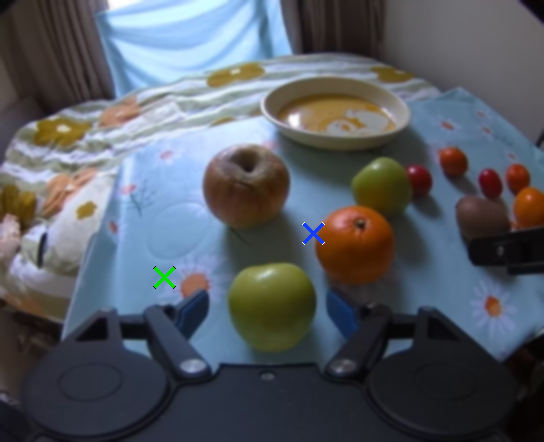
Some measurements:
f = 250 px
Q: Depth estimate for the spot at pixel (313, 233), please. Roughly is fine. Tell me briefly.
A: Roughly 22 cm from the viewpoint.
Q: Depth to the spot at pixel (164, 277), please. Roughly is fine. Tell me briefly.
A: Somewhere near 21 cm.
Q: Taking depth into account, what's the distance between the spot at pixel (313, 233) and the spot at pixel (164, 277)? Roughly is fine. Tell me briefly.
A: 14 cm
